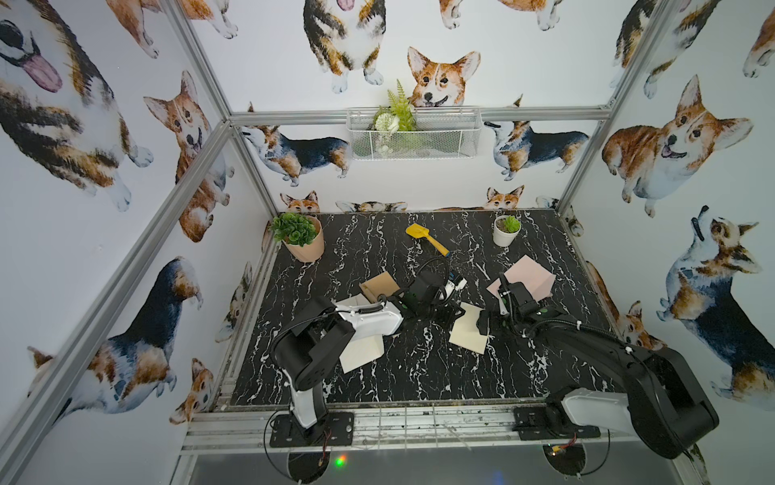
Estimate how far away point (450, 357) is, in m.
0.868
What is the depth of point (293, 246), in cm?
98.6
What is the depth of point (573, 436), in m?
0.736
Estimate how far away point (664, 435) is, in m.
0.421
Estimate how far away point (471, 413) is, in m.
0.784
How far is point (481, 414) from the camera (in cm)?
78.2
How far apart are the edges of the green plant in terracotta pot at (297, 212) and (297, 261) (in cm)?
17.3
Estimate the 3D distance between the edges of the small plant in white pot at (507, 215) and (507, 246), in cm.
12.1
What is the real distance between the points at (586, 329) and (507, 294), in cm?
18.1
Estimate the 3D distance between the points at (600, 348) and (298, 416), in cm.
58.6
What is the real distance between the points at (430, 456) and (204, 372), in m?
0.641
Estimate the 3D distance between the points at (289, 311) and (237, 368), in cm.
20.5
